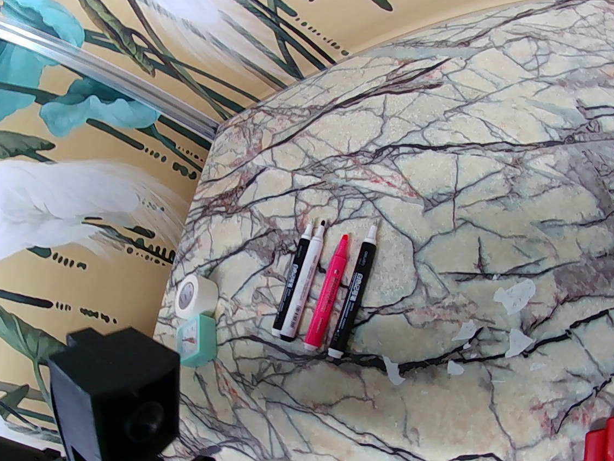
### From which side should air be blown at the tape roll to move it toward the photo's middle, right or left?
Left

### If the gripper's shell got scuffed by the tape roll, which side, left or right in the camera's view, would the scuff most likely be on?
Left

